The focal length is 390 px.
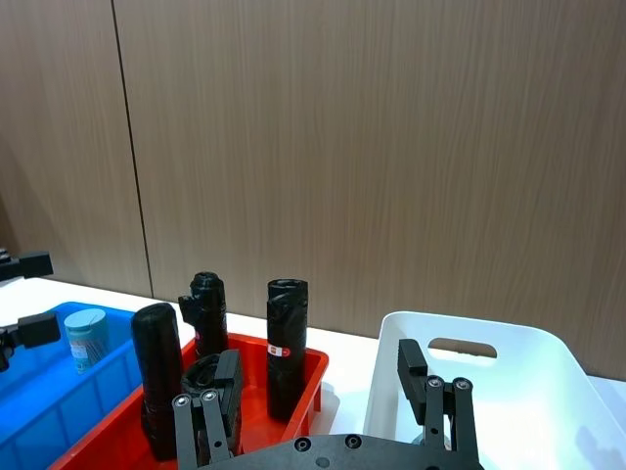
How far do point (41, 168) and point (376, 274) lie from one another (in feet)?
2.14

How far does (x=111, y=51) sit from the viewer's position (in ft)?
2.00

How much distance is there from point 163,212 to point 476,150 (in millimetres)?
512

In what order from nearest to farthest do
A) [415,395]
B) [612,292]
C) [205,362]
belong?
[415,395] < [205,362] < [612,292]

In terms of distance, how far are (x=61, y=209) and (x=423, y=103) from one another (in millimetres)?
687

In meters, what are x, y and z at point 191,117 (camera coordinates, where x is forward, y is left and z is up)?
(0.607, 0.190, 0.188)

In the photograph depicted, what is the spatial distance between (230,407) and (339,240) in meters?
0.46

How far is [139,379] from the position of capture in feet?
1.66

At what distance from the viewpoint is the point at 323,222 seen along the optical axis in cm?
59.3

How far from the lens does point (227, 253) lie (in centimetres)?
66.2

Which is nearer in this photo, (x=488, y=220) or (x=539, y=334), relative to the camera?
(x=539, y=334)

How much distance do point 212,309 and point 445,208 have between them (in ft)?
1.10

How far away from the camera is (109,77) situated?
62.6 cm

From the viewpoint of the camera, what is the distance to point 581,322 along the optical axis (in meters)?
0.52

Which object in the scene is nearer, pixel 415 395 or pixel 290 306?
pixel 415 395

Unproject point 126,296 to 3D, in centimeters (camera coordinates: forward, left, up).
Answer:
(75.0, 36.1, -11.8)

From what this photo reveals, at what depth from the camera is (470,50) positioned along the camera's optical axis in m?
0.46

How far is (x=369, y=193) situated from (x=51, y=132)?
0.58m

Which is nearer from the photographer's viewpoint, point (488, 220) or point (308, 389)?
point (308, 389)

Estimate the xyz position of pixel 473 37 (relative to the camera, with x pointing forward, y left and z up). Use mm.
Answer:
(459, -196, 238)

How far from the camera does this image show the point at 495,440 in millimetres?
424

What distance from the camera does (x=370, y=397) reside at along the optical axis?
34.2 cm

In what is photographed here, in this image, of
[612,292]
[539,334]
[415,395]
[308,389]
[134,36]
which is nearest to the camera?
[415,395]
